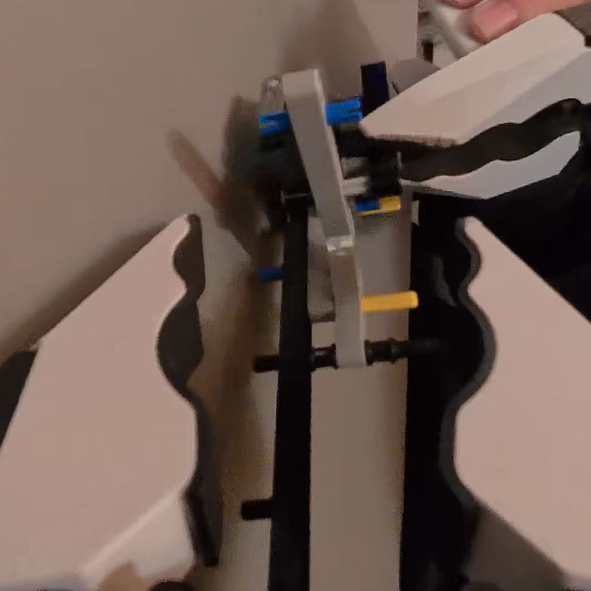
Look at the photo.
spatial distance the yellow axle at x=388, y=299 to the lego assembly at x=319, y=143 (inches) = 2
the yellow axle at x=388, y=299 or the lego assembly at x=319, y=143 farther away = yellow axle
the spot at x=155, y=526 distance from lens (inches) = 3
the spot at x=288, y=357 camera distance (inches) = 6
